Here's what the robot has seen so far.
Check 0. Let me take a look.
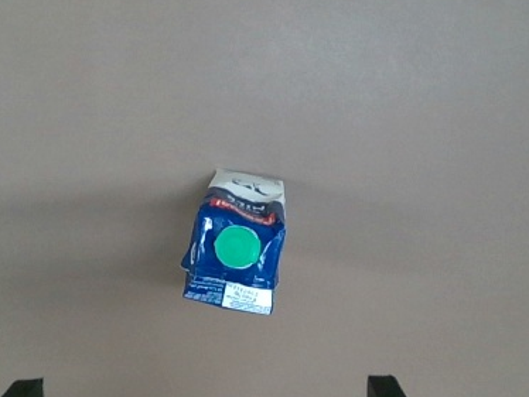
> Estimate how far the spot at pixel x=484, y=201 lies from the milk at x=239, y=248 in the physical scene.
Approximately 34.1 cm.
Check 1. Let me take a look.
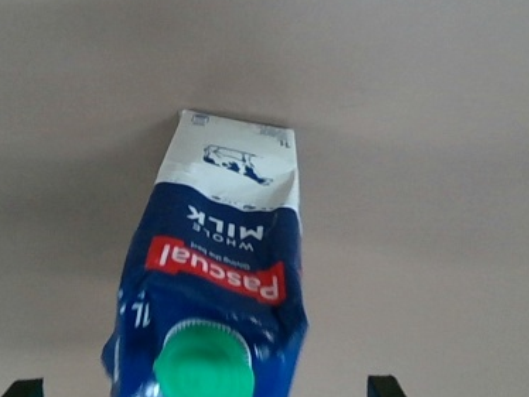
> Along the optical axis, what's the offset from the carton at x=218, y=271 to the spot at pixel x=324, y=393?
Around 25.1 cm deeper.
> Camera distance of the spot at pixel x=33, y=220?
38.5 cm or so.
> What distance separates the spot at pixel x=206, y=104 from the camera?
Somewhere near 35.5 cm.
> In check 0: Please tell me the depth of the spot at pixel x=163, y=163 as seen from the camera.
Close to 60.4 cm.
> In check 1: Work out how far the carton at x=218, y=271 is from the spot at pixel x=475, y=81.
~23.5 cm
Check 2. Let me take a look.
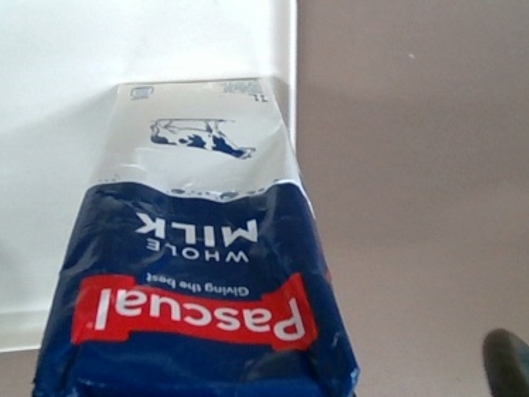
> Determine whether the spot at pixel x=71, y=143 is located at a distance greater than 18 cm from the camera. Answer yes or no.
Yes.
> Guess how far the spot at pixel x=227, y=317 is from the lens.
The camera is 13.4 cm from the spot at pixel x=227, y=317.
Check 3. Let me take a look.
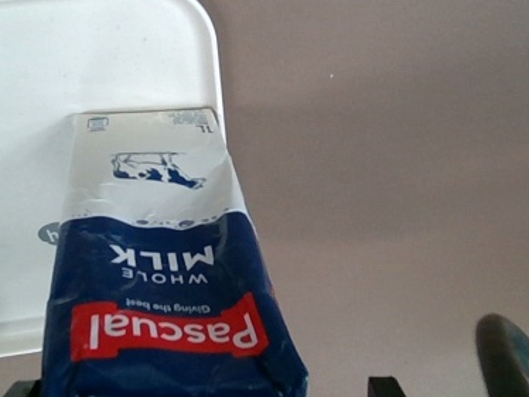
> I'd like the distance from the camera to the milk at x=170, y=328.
Estimated at 15.0 cm.
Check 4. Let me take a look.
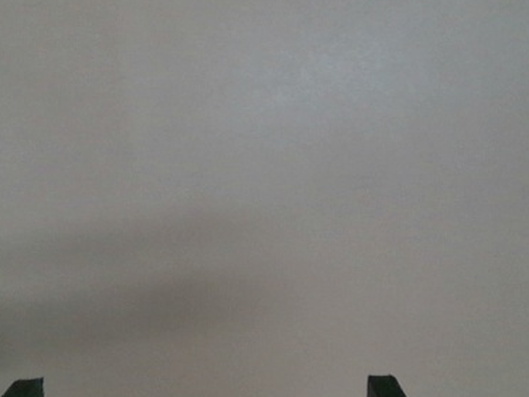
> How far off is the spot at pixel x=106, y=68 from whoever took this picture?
It's 58.9 cm away.
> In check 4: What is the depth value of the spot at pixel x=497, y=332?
Roughly 63.9 cm from the viewpoint.
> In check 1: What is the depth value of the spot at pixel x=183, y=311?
That's 19.1 cm.
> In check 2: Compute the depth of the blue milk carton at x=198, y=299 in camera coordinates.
13.8 cm or so.
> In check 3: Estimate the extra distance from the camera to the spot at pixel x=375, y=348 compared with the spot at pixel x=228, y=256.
24.7 cm, approximately.
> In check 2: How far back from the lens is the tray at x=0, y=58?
Depth: 25.4 cm.
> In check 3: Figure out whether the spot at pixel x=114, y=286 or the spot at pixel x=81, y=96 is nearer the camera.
Should be the spot at pixel x=114, y=286.
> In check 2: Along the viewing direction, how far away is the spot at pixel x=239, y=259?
Approximately 15.1 cm.
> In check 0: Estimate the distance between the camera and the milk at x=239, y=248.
Looks like 41.1 cm.
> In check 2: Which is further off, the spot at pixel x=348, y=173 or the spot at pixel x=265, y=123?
The spot at pixel x=348, y=173 is farther.
